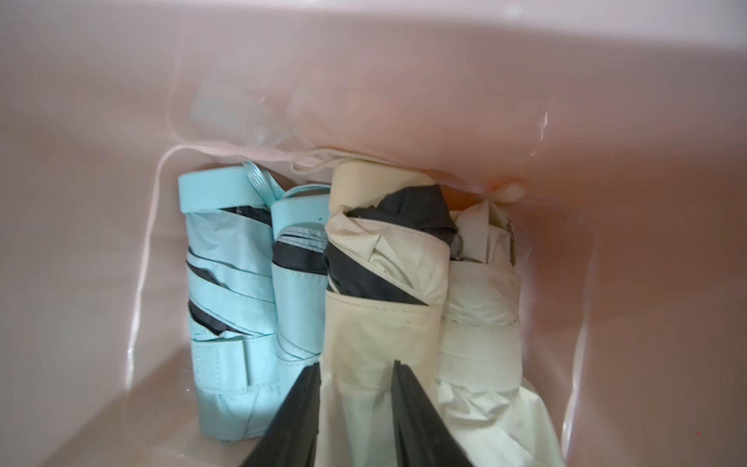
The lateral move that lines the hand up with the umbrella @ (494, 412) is 6.3cm right.
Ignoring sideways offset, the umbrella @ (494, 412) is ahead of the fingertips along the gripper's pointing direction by 1.2cm.
